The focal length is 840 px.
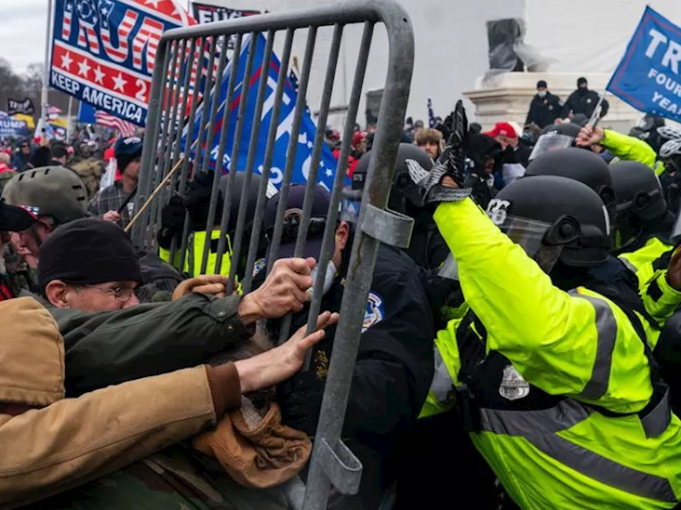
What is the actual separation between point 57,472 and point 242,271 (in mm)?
1249

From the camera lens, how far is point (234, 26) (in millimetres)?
2439

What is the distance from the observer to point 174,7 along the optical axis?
6.24 meters

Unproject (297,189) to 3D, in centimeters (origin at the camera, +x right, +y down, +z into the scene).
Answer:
(-15, -23, 297)

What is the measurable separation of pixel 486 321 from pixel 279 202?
771 millimetres

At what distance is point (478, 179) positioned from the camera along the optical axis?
693 cm

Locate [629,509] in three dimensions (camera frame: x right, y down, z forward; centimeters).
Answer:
(90, 80, 258)

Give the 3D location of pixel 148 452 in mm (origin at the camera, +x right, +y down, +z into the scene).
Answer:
(-391, 405, 1734)

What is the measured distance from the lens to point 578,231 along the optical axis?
9.19ft

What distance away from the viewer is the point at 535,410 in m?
2.63

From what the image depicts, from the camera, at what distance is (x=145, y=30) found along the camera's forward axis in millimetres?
6030

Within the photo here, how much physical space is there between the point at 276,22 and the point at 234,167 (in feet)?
1.47

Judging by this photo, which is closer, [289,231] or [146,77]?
[289,231]

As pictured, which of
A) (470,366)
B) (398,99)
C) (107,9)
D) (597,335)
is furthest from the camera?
(107,9)

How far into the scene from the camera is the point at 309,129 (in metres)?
3.39

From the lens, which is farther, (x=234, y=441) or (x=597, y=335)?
(x=597, y=335)

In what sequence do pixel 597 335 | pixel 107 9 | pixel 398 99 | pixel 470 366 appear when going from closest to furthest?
pixel 398 99 → pixel 597 335 → pixel 470 366 → pixel 107 9

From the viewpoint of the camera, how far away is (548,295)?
2.36 m

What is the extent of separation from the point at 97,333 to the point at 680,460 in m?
1.88

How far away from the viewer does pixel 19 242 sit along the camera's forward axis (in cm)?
371

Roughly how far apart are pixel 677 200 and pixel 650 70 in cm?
165

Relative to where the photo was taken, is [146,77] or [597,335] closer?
[597,335]

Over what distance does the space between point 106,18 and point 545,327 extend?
4.81 m
